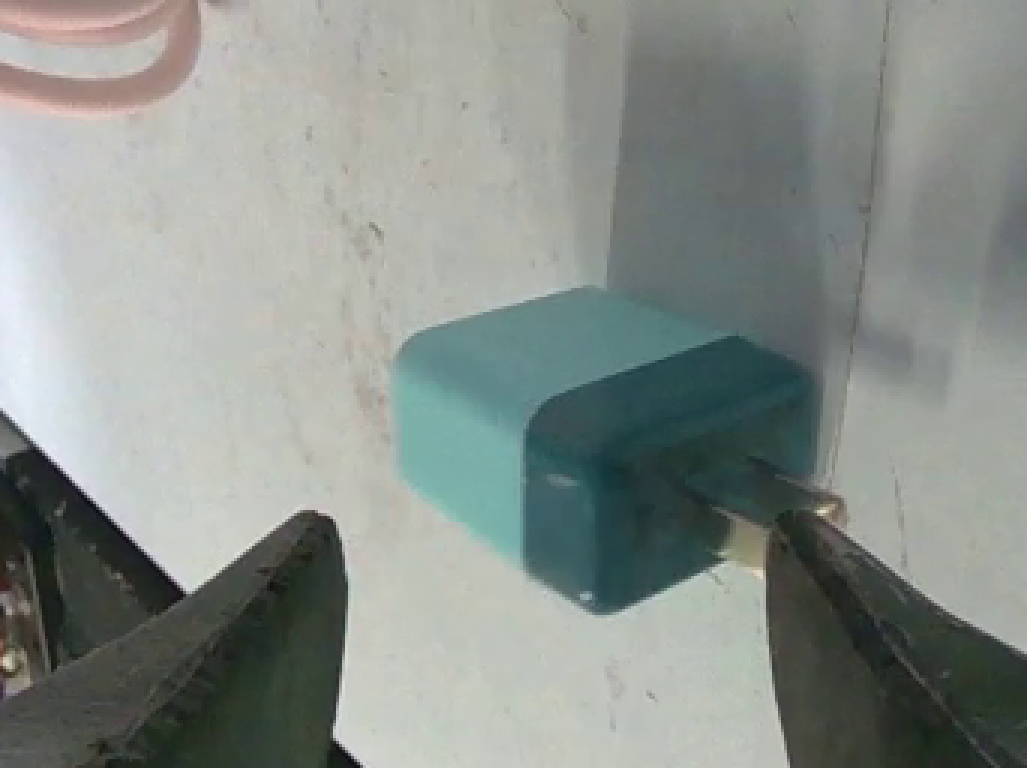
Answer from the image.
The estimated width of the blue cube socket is 49mm.
